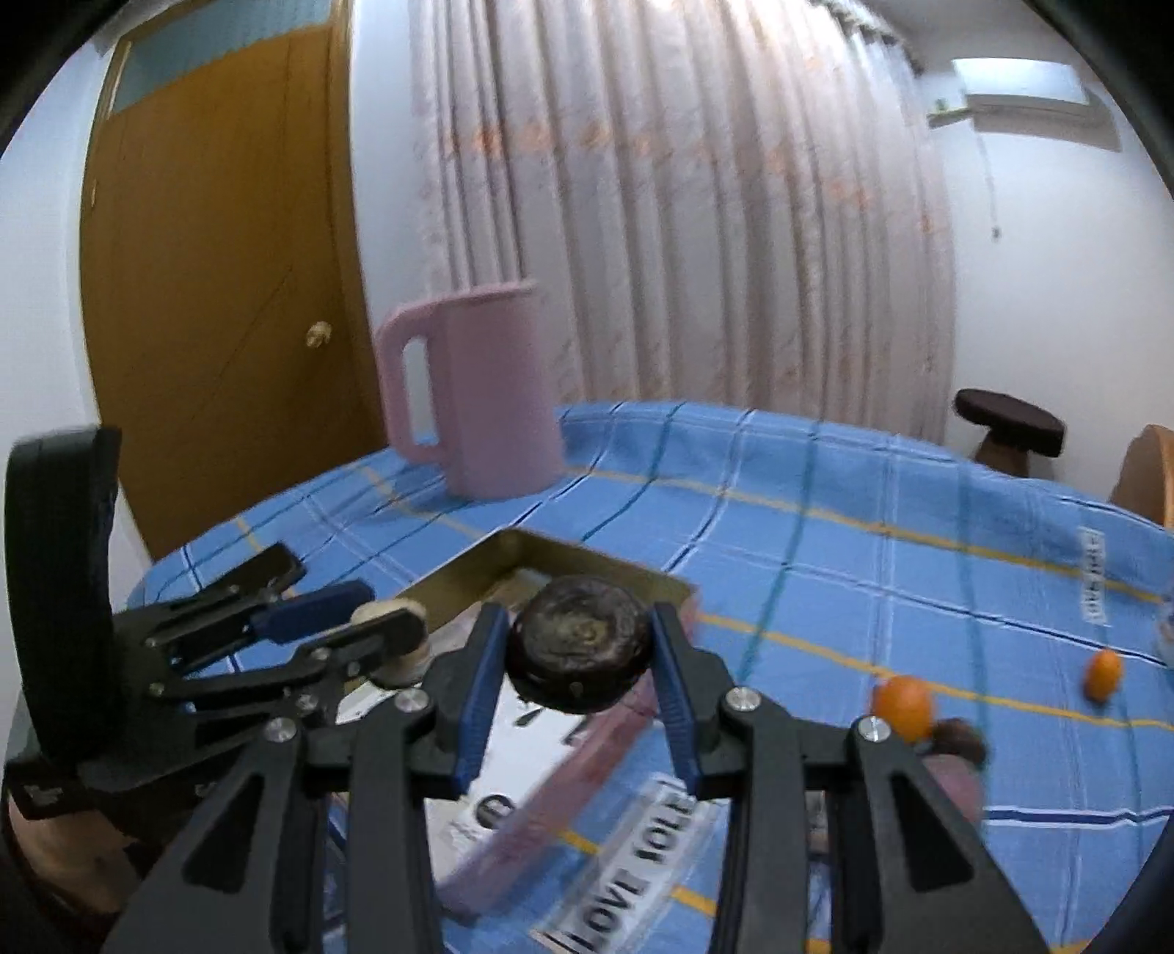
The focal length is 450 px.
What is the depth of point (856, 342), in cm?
142.4
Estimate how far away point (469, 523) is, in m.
0.413
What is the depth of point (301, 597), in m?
0.166
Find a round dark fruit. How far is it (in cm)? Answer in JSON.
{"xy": [580, 643], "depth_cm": 10.3}
